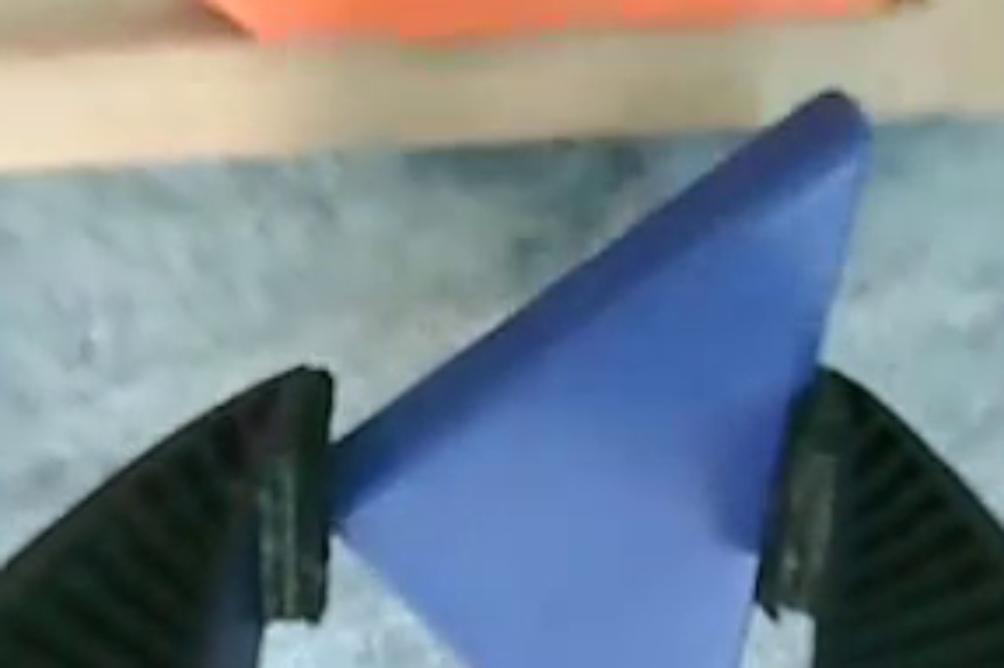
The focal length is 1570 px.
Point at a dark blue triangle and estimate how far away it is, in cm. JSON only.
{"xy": [596, 477], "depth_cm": 11.5}
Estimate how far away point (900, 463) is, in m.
0.110
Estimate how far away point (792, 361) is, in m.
0.114
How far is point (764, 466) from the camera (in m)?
0.117
